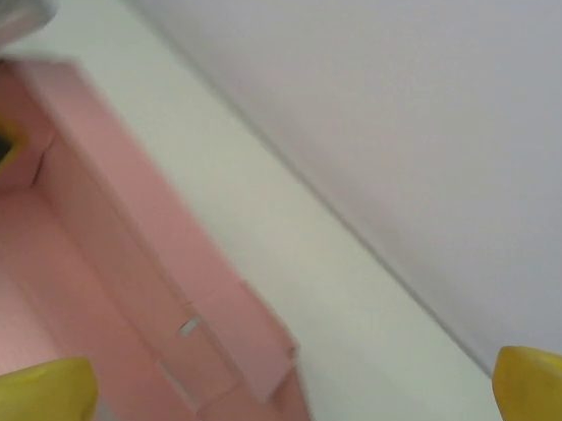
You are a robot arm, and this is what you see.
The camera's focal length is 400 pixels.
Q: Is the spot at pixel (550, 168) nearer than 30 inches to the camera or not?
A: yep
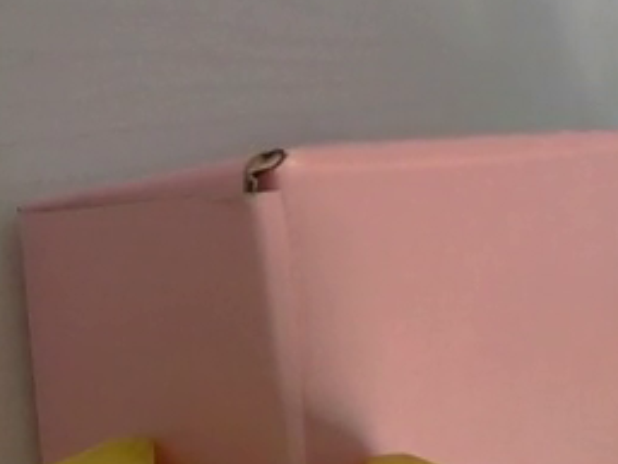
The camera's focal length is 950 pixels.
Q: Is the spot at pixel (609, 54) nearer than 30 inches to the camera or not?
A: yep
